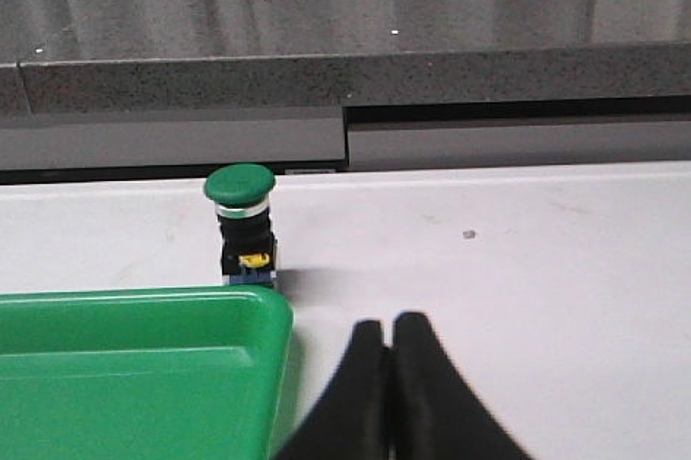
Does the green button at pixel (241, 224) fall inside a 200 millimetres radius around the gripper's fingertips? Write 1 for yes and 0 for no.
0
If the green tray at pixel (98, 311) is your reference, is the green button at pixel (241, 224) up or down in this image?
up
Based on this photo, does the green tray at pixel (98, 311) appear right of the end effector? Write 1 for yes and 0 for no.
0
